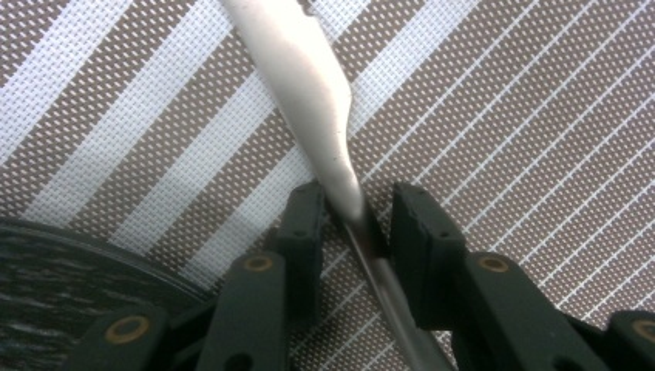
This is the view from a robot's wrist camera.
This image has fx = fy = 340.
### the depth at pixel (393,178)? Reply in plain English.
Looking through the camera, pixel (393,178) is about 0.110 meters away.

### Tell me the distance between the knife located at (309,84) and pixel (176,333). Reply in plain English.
The distance of the knife located at (309,84) from pixel (176,333) is about 0.065 meters.

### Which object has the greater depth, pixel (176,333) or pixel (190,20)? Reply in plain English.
Comparing how far pixel (176,333) and pixel (190,20) are from the camera, the farther is pixel (190,20).

